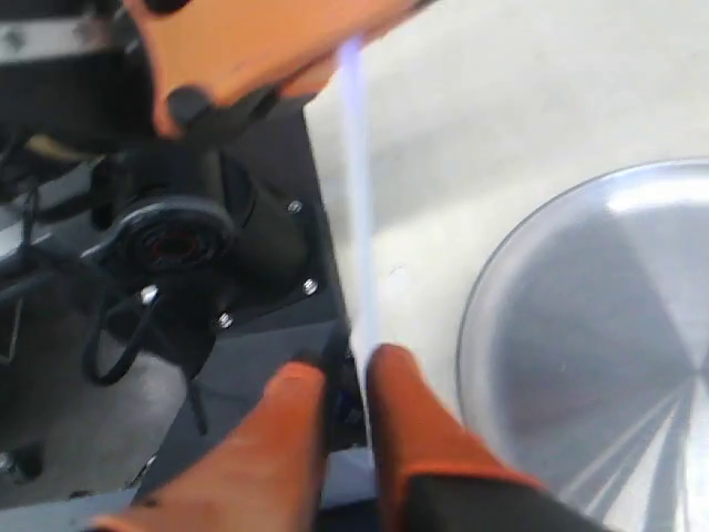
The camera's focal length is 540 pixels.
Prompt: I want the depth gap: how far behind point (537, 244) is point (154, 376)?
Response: around 44.9 inches

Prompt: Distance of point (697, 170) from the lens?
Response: around 13.5 inches

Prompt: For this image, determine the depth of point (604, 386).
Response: around 12.7 inches

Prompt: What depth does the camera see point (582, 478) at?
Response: around 12.0 inches

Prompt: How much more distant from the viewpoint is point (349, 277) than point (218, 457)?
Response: around 13.8 inches

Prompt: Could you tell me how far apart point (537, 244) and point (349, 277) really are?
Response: around 5.6 inches

